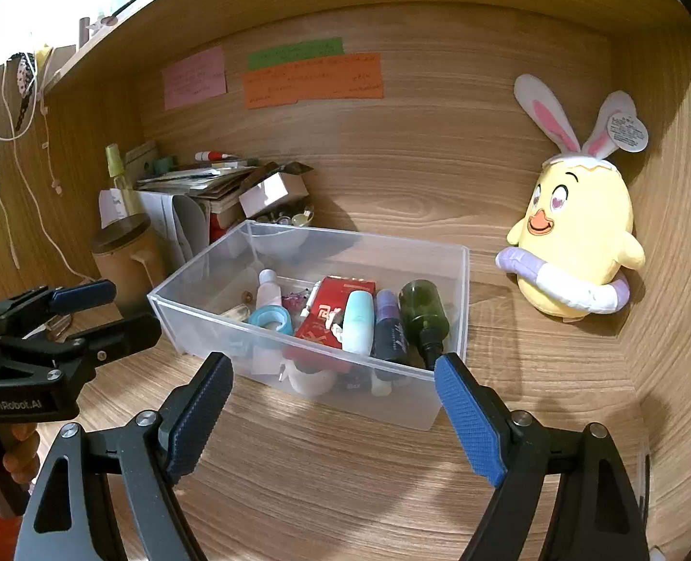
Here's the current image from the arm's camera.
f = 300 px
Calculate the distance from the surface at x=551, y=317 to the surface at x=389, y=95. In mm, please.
Roughly 335 millimeters in a straight line.
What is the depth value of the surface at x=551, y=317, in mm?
Depth: 283 millimeters.
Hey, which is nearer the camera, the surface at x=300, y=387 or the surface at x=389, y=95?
The surface at x=300, y=387 is the nearer one.
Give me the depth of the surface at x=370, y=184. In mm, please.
Approximately 405 millimeters.
